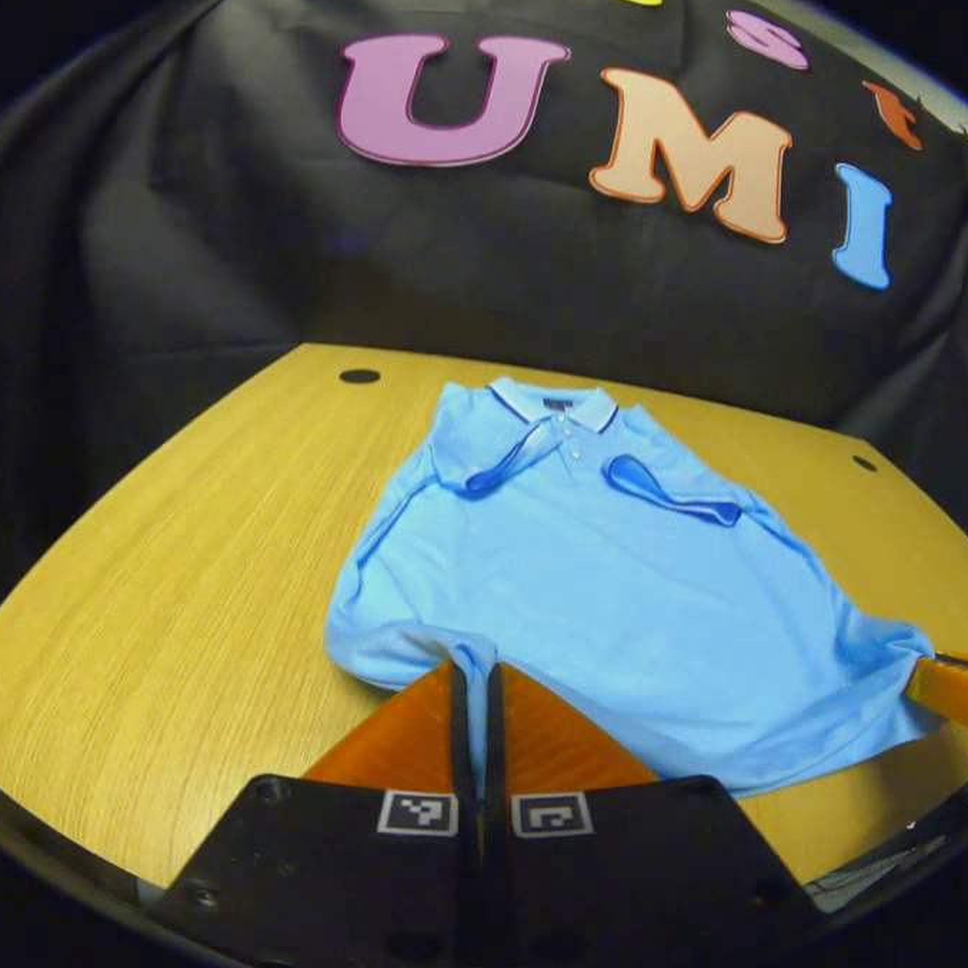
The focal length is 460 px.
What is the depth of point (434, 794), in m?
0.069
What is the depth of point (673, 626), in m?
0.264
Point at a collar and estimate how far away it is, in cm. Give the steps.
Position in the image: (536, 401)
Edge pixels: (496, 397), (618, 412)
Size in the image = √((618 - 496)² + (412 - 397)²) = 123 px
Physical size ≈ 14.9 cm
Distance = focal length · physical size / size in the image = 460 · 14.9 / 123 = 55.7 cm
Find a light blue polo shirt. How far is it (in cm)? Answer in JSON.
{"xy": [568, 554], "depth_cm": 31.3}
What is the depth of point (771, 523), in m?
0.364
